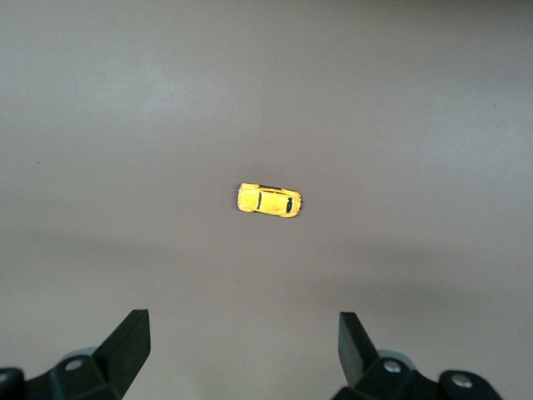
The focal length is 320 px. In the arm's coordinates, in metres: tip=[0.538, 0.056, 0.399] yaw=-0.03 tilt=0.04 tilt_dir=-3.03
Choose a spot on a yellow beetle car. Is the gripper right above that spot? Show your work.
Yellow beetle car: pixel (278, 202)
Spot straight below the gripper: (268, 210)
Gap right in the image ≈ 0.017 m
Gap up in the image ≈ 0.015 m
Image right, in the arm's axes = (cos(yaw), sin(yaw)) = (cos(-0.03), sin(-0.03)) = (1.000, -0.030)
Image up, in the arm's axes = (-sin(yaw), cos(yaw)) = (0.030, 1.000)
Move = gap right · image right + gap up · image up = 0.017 · (1.000, -0.030) + 0.015 · (0.030, 1.000) = (0.017, 0.014) m
Target = tip + move = (0.538, 0.056) + (0.017, 0.014) = (0.555, 0.070) m
Distance to move = √(0.017² + 0.014²) = 0.022 m
Lined up (within 0.02 m)? 0.022 ≥ 0.02, so no
